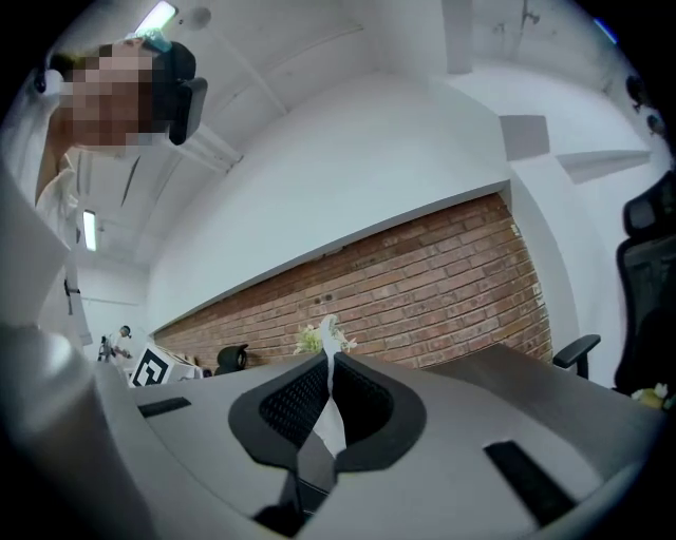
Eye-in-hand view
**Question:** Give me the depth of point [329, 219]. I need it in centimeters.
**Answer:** About 75.8 cm.

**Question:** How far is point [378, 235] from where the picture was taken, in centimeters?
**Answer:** About 79.6 cm.

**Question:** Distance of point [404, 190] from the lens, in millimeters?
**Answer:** About 643 mm.

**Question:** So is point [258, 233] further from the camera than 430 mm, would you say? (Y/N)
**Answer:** Y.

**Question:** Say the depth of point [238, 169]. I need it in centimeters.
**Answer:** About 122.4 cm.

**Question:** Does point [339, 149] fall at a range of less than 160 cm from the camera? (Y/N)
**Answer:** Y.

